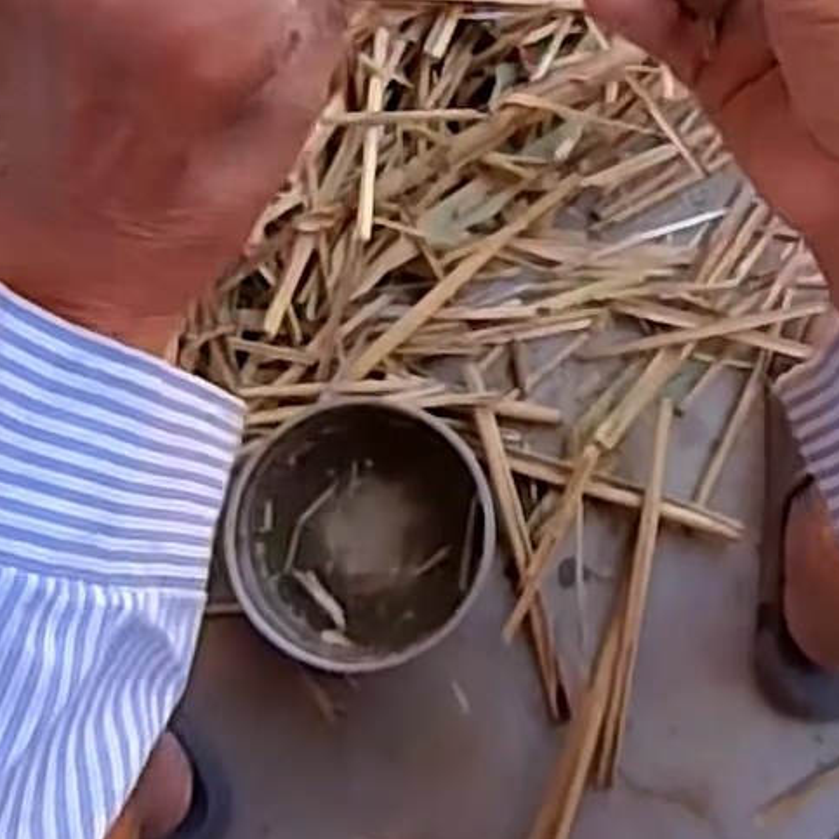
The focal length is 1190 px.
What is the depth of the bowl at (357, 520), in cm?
75.8
